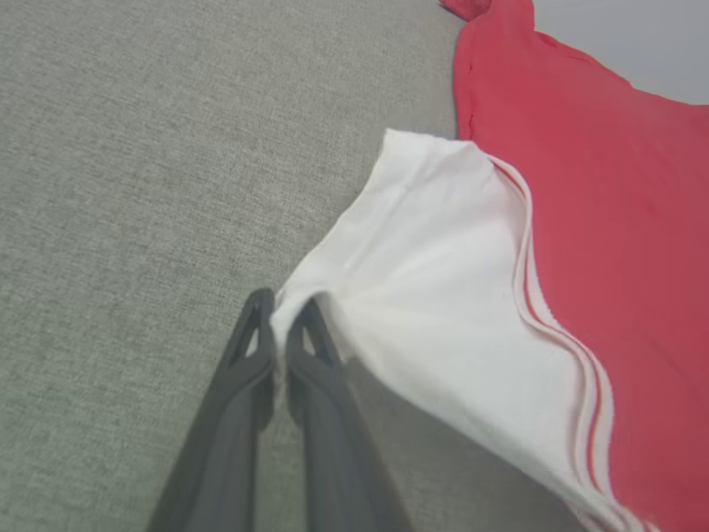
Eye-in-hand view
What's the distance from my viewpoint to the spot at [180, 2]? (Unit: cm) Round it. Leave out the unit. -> 22
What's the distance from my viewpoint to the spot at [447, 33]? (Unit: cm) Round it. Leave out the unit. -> 32
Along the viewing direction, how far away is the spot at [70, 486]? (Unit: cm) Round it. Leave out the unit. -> 10
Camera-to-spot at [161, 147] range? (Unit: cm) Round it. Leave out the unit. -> 16
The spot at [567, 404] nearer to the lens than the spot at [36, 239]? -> nope
